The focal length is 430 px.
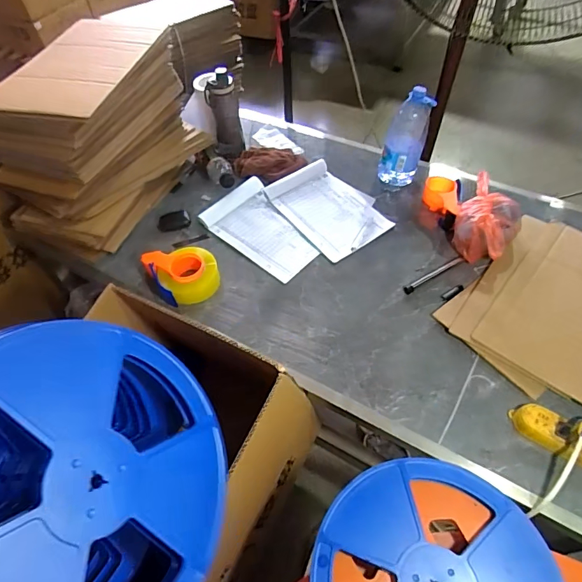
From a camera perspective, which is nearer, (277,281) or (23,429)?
(23,429)

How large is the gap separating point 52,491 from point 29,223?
872 millimetres

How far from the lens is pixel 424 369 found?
33.52 inches

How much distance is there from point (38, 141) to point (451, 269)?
3.098ft

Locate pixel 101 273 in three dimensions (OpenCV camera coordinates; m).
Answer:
(-0.475, -0.044, 1.070)

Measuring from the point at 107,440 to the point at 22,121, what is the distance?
2.471ft

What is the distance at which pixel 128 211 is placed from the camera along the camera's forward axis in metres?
1.128

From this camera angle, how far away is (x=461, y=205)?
3.323ft

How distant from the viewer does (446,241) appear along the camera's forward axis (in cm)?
106.9

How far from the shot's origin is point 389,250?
1.042 meters

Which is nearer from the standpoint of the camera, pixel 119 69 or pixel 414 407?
pixel 414 407

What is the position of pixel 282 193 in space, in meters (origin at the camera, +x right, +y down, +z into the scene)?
(-0.024, -0.268, 1.168)

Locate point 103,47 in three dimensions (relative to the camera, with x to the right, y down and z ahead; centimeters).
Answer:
(-44.4, -57.7, 101.0)

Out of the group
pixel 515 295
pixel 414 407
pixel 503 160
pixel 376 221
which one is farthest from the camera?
pixel 503 160

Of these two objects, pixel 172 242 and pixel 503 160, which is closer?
pixel 172 242

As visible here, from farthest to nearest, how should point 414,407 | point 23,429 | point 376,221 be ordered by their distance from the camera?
point 376,221 > point 414,407 > point 23,429

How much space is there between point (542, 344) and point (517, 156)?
4.371 feet

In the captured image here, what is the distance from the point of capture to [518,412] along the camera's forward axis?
2.535 feet

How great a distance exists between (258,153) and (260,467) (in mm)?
868

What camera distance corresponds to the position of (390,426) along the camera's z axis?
795 millimetres

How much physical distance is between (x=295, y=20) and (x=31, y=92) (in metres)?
1.947

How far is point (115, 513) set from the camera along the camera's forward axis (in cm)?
42.0

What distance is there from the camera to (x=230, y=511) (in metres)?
0.774
